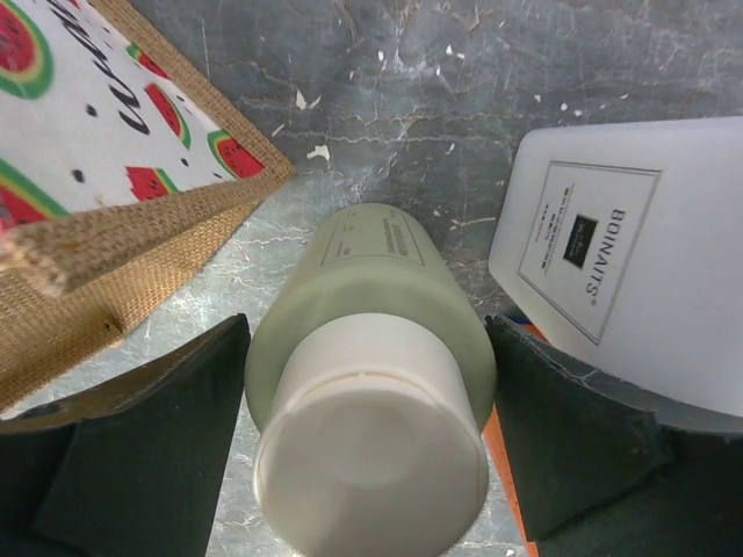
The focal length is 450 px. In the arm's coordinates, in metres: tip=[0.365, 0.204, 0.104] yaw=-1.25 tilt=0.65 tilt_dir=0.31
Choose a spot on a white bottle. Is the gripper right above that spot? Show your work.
White bottle: at (627, 255)
Spot straight below the gripper: (365, 331)
Gap right in the image ~ 0.067 m
Gap up in the image ~ 0.030 m
Image right, in the arm's axes = (cos(yaw), sin(yaw)) = (cos(-1.25), sin(-1.25)) = (0.315, -0.949)
Image up, in the arm's axes = (-sin(yaw), cos(yaw)) = (0.949, 0.315)
Move = gap right * image right + gap up * image up = 0.067 * (0.315, -0.949) + 0.030 * (0.949, 0.315) = (0.050, -0.054) m
Goal = tip + move = (0.365, 0.204) + (0.050, -0.054) = (0.415, 0.150) m
Distance to move = sqrt(0.050**2 + (-0.054)**2) = 0.074 m
Lined up (within 0.02 m)? 0.074 >= 0.02, so no
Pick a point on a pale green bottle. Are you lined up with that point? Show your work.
Pale green bottle: at (372, 279)
Spot straight below the gripper: (365, 331)
Gap right in the image ~ 0.002 m
Gap up in the image ~ 0.026 m
Image right, in the arm's axes = (cos(yaw), sin(yaw)) = (cos(-1.25), sin(-1.25)) = (0.315, -0.949)
Image up, in the arm's axes = (-sin(yaw), cos(yaw)) = (0.949, 0.315)
Move = gap right * image right + gap up * image up = 0.002 * (0.315, -0.949) + 0.026 * (0.949, 0.315) = (0.025, 0.006) m
Goal = tip + move = (0.365, 0.204) + (0.025, 0.006) = (0.390, 0.210) m
Distance to move = sqrt(0.025**2 + 0.006**2) = 0.026 m
Lined up (within 0.02 m)? 0.026 >= 0.02, so no
